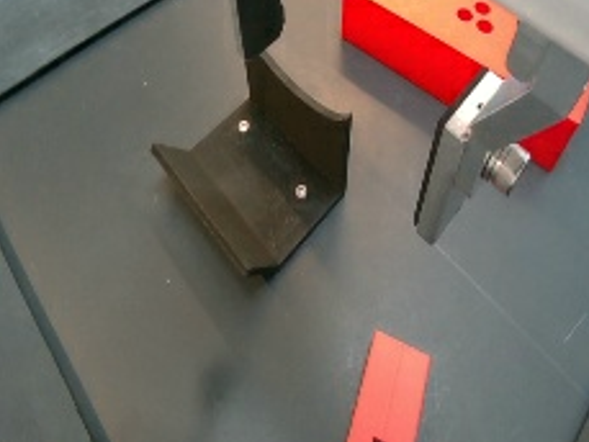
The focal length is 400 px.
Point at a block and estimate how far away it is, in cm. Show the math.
Location: (389, 407)
Opposite edges: (353, 426), (415, 441)
Size in pixels = √((415 − 353)² + (441 − 426)²) = 64 px
Physical size ≈ 3.9 cm
Distance = focal length × physical size ÷ size in pixels = 400 × 3.9 ÷ 64 = 24.4 cm
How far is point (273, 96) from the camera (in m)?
0.34
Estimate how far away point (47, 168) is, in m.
0.35
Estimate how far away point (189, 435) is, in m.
0.26
